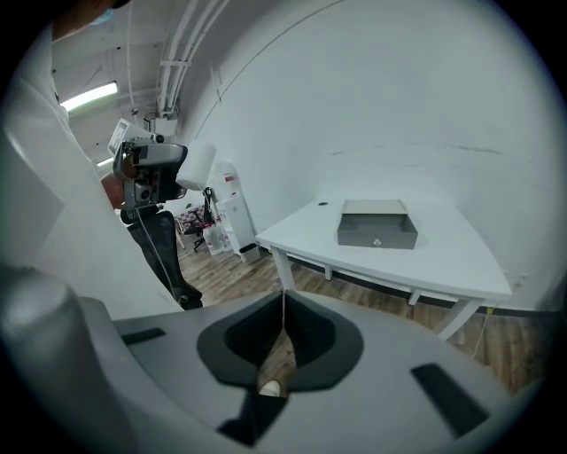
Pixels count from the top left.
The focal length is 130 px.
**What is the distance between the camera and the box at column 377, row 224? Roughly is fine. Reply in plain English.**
The camera sees the box at column 377, row 224 at a depth of 42 cm.

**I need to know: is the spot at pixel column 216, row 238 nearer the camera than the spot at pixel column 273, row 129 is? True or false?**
false

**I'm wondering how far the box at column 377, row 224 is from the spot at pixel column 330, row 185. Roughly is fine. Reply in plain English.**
The spot at pixel column 330, row 185 and the box at column 377, row 224 are 46 cm apart.

